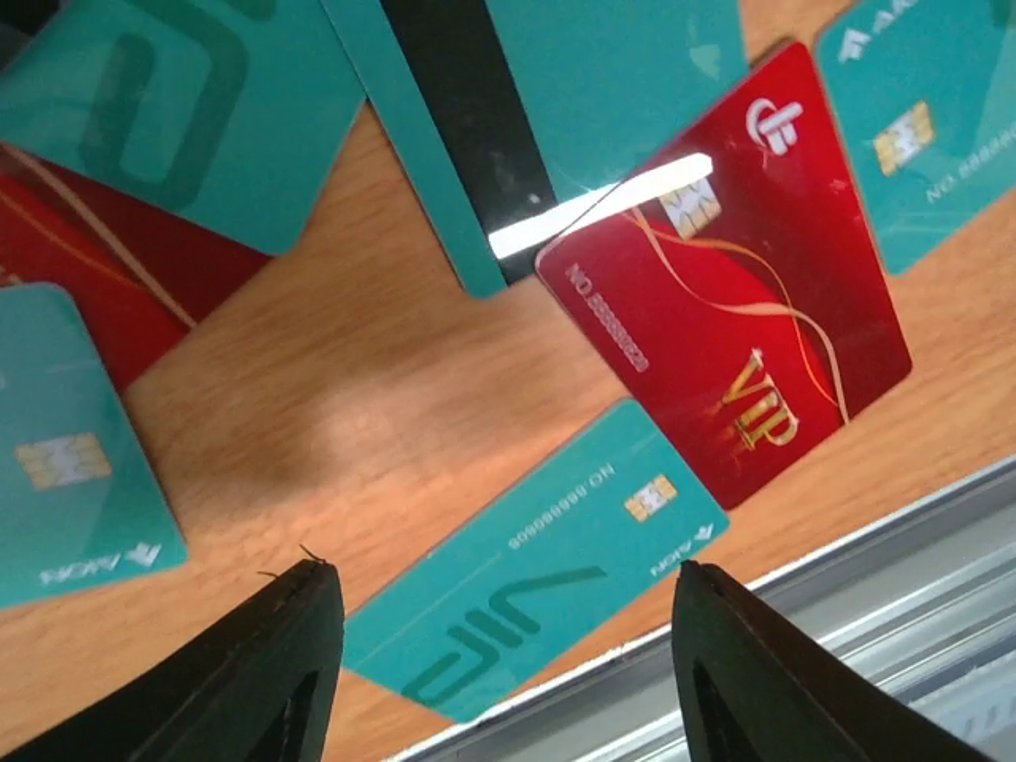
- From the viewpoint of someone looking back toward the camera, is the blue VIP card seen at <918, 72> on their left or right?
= left
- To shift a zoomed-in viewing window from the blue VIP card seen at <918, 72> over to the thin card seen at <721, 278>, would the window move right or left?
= left
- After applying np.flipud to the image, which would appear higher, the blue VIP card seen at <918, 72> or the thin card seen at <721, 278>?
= the thin card
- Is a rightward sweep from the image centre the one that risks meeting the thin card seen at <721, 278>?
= yes
